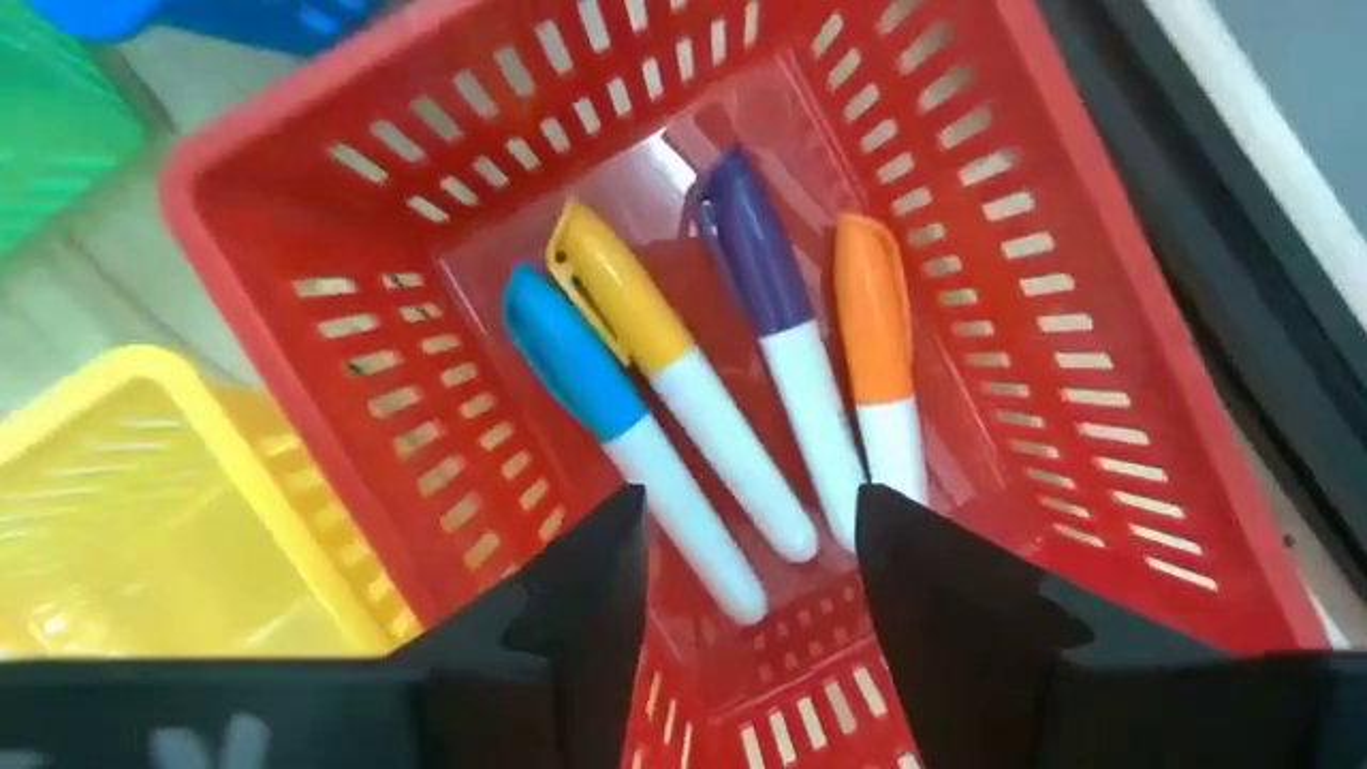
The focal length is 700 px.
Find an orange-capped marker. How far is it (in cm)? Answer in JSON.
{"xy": [874, 340], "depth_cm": 13.9}
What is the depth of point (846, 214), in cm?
13.8
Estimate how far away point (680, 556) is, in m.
0.151
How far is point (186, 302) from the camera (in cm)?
14.7
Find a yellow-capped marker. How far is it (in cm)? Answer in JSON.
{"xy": [673, 374], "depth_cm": 13.8}
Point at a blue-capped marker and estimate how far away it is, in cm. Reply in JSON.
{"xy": [620, 436], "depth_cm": 13.7}
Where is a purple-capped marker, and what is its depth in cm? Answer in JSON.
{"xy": [772, 351], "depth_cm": 13.9}
